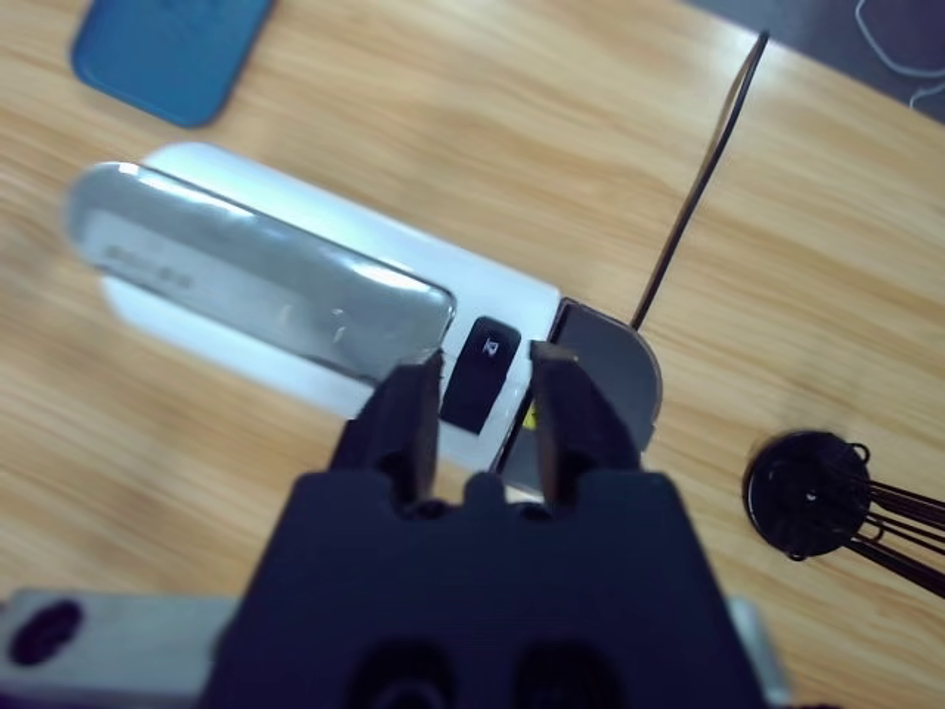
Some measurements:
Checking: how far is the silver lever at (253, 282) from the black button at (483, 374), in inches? about 4.0 in
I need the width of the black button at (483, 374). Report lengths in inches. about 0.8 in
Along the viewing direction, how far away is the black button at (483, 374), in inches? about 7.0 in
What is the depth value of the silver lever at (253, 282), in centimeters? about 18.1 cm
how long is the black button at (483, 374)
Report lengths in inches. about 1.8 in
